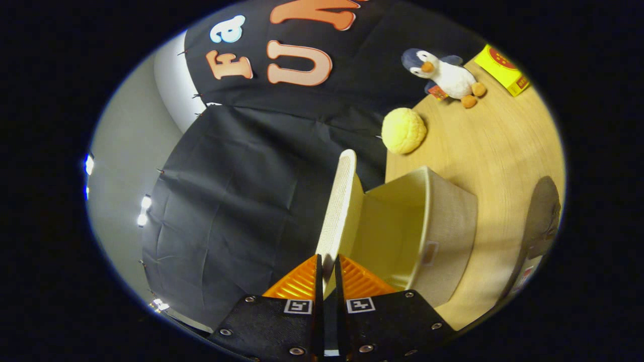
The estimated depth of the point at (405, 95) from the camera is 61 cm.
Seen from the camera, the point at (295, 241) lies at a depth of 76 cm.
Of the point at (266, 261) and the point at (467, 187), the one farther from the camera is the point at (266, 261).
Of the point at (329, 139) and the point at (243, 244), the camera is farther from the point at (329, 139).
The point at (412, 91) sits 56 cm from the camera.
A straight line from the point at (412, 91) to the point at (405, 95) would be 5 cm long.
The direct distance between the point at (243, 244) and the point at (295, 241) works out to 27 cm.
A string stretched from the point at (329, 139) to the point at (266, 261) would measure 84 cm.
